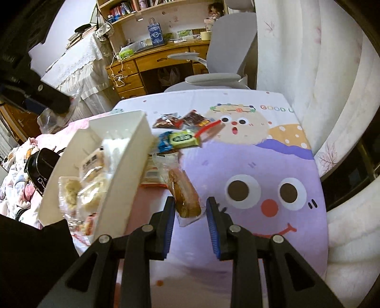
### Would the blue packet at (166,142) be more than 30 inches from the camera in this shot?
no

### Would the table at (273,166) be more than 25 inches from the camera in this shot?
no

### Would the wrapped golden pastry at (186,196) be more than 3 inches from the camera in this shot?
yes

### Would the green packet at (184,139) be more than 20 inches from the camera in this shot?
no

### Would the spot at (74,190) be more than 5 inches from the camera in this shot?
yes

### Would the spot at (236,115) be more than 23 inches from the camera in this shot?
no

### camera to the spot at (207,228) distance pls
Measure in inches.
8.8 inches

### What distance is the spot at (80,119) from the camera at? Measure in inches.
55.4 inches

